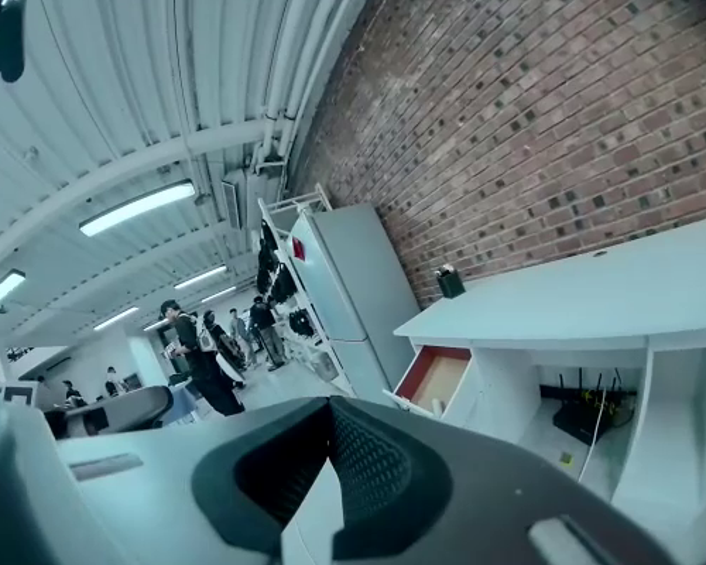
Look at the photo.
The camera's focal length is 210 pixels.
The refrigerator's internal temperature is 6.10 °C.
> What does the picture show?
A wide-angle view from a gripper in a busy indoor workspace, with a white desk, a fridge by a brick wall and several people in the background.
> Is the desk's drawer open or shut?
Open
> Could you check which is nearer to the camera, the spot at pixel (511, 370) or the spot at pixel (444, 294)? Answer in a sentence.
Of the spot at pixel (444, 294) and the spot at pixel (511, 370), the one nearer the lens is the spot at pixel (511, 370).
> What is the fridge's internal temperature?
The fridge's internal temperature is 6.10 °C.
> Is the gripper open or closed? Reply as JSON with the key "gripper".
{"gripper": "closed"}
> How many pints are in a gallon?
8 pints
